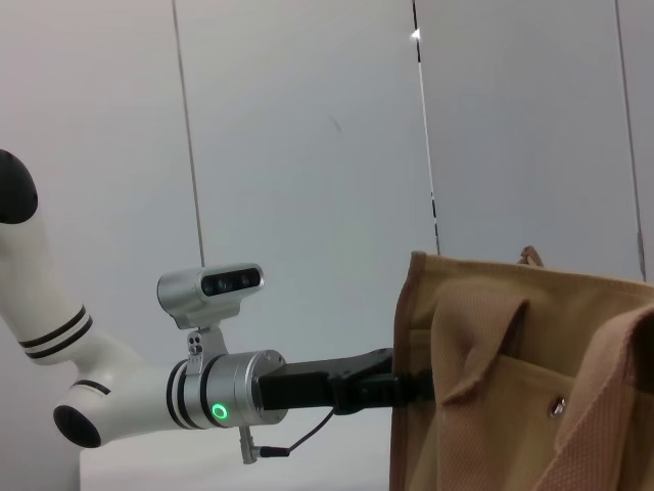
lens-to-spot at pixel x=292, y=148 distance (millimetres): 933
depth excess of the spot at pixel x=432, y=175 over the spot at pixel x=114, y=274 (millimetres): 183
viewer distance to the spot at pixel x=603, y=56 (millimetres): 769
